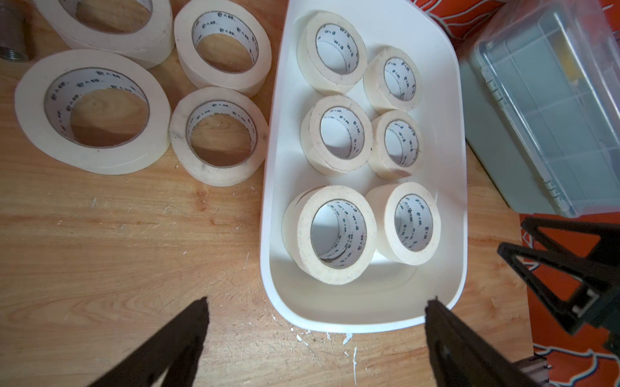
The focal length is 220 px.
| the tape roll at x=328, y=222 distance (gripper tips) | 0.251 m. |
